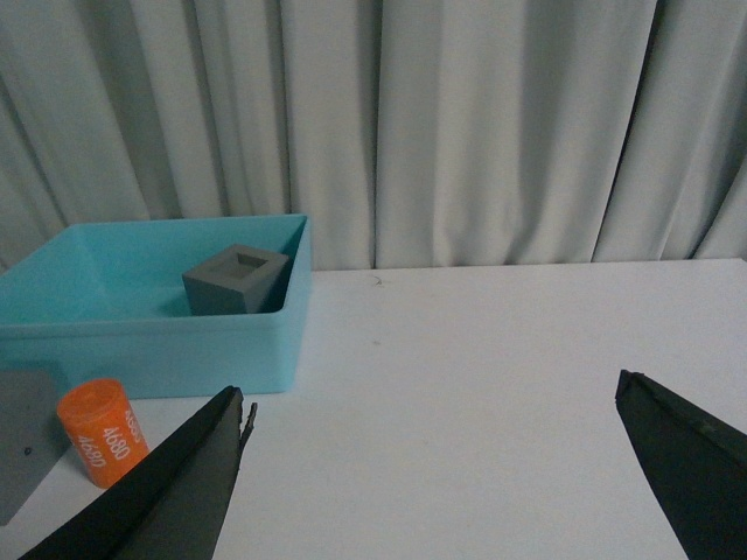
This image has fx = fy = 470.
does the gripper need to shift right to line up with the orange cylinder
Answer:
No.
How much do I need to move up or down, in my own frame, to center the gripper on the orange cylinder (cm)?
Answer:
20.2 down
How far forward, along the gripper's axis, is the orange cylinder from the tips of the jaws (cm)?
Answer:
17.2
